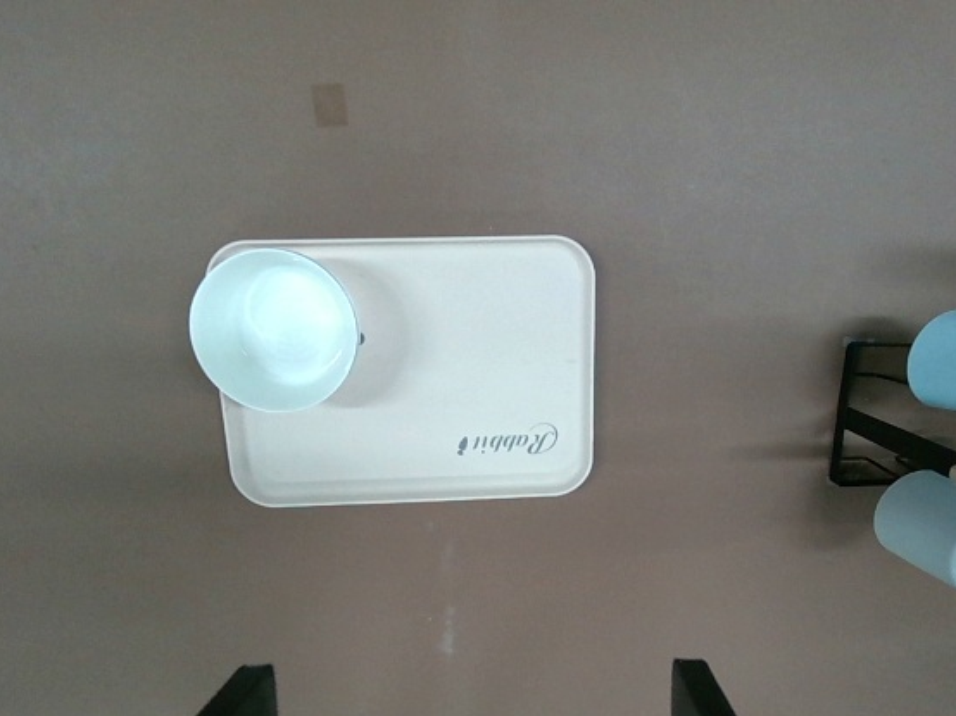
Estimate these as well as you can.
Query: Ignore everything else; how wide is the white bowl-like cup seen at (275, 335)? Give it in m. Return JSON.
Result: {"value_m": 0.117}
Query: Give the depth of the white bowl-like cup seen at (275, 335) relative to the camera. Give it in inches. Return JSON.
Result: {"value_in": 20.7}
